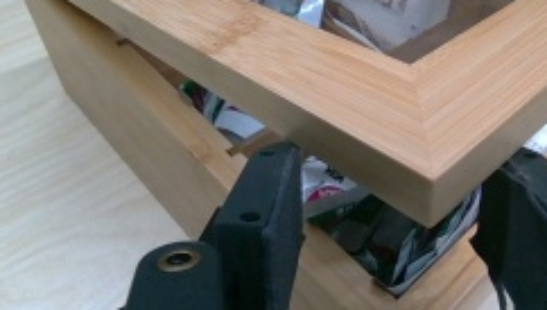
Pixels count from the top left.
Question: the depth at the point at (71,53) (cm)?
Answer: 22.4 cm or so.

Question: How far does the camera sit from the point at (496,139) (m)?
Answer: 0.081 m from the camera.

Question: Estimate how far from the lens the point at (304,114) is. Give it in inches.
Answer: 3.7 in, roughly.

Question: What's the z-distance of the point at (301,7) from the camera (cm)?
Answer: About 20.2 cm.

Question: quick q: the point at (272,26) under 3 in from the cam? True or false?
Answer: false

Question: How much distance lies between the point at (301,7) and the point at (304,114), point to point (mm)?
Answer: They're about 121 mm apart.

